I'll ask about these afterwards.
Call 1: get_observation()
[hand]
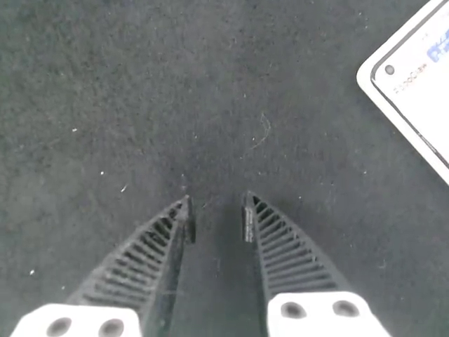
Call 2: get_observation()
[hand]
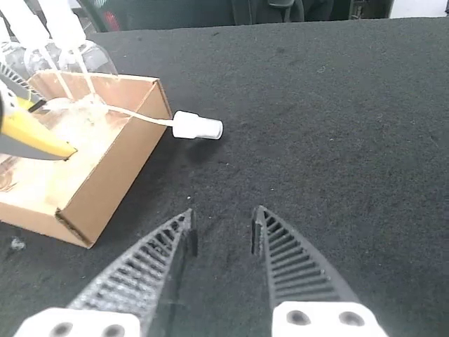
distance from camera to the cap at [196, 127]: 275 millimetres
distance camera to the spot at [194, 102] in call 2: 320 millimetres
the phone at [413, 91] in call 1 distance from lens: 149 millimetres
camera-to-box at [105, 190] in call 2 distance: 246 millimetres
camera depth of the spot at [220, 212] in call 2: 237 millimetres
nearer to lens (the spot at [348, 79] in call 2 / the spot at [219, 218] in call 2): The spot at [219, 218] in call 2
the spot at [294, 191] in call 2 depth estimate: 236 millimetres
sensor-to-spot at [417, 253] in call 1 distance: 147 millimetres
